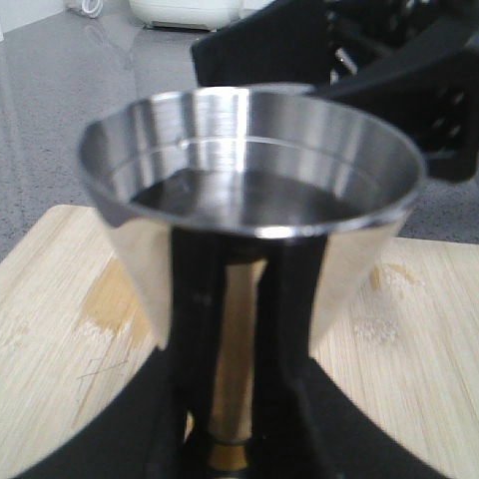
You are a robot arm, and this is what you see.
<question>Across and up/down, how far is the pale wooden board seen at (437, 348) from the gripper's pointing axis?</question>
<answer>right by 9.1cm / down by 5.6cm</answer>
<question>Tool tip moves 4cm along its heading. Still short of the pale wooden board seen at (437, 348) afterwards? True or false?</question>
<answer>true</answer>
